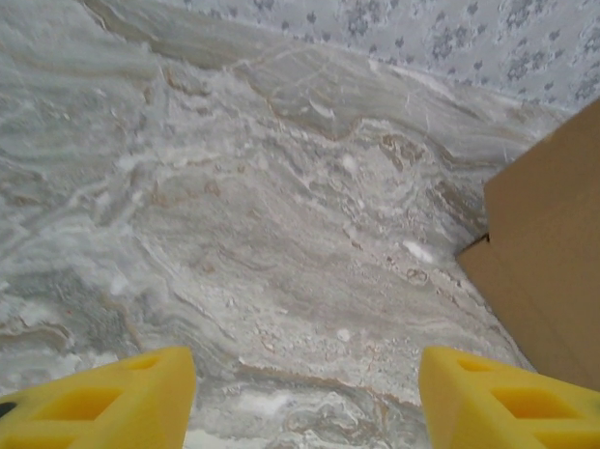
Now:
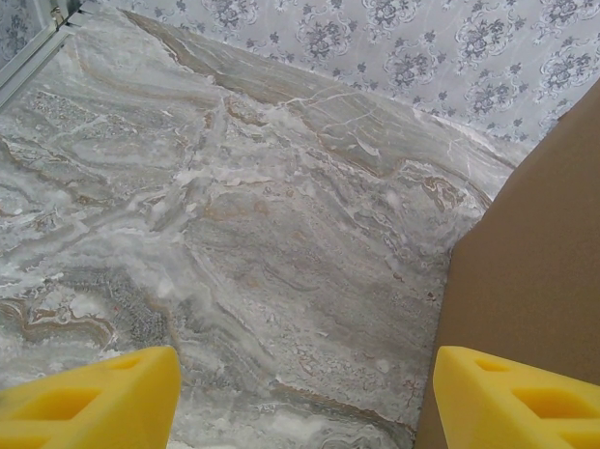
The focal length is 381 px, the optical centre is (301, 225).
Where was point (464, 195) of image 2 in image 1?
[422, 151]
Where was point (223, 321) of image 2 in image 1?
[182, 310]
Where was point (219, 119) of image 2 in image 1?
[159, 93]
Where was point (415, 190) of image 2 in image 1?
[373, 151]
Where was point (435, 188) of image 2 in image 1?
[393, 147]
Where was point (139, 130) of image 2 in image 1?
[71, 116]
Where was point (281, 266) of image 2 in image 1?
[237, 247]
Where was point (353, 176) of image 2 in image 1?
[307, 142]
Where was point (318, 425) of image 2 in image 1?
[283, 399]
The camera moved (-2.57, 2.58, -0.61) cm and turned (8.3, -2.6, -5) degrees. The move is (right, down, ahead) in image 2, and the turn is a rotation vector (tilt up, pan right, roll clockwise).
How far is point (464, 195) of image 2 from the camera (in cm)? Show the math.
In image 1: (422, 151)
Lens distortion: small
Without the rotation = (422, 151) rotated by (-8.3, 2.6, 5) degrees = (443, 218)
Disparity in y = 218 - 195 = 23 px
Pixels from centre = 218 - 225 = -7 px
Depth = (focal length * move down - pixels from centre * move ahead) / disparity = (381 * 2.58 - (-7) * (-0.61)) / 23 = (982.98 - 4.27) / 23 = 978.71 / 23 = 42.6 cm
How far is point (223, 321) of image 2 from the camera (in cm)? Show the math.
In image 1: (182, 310)
Lens distortion: small
Without the rotation = (182, 310) rotated by (-8.3, 2.6, 5) degrees = (187, 358)
Disparity in y = 358 - 321 = 37 px
Pixels from centre = 358 - 225 = 133 px
Depth = (focal length * move down - pixels from centre * move ahead) / disparity = (381 * 2.58 - 133 * (-0.61)) / 37 = (982.98 - (-81.13)) / 37 = 1064.11 / 37 = 28.8 cm
